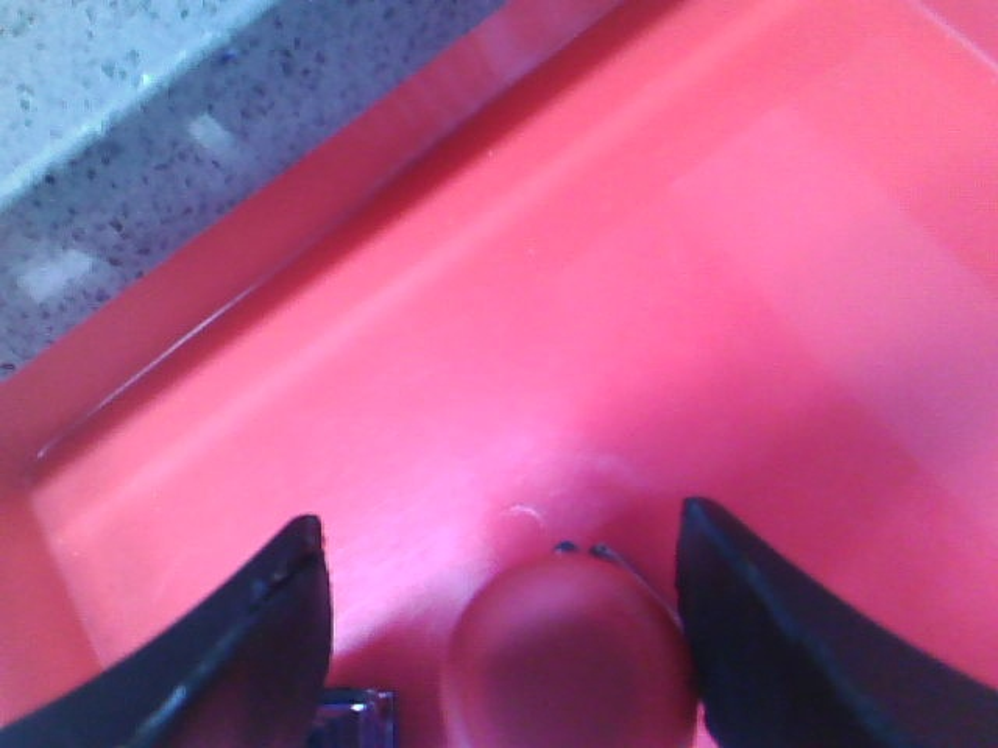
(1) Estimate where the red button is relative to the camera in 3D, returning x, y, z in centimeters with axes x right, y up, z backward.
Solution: (1.0, -4.1, -10.5)
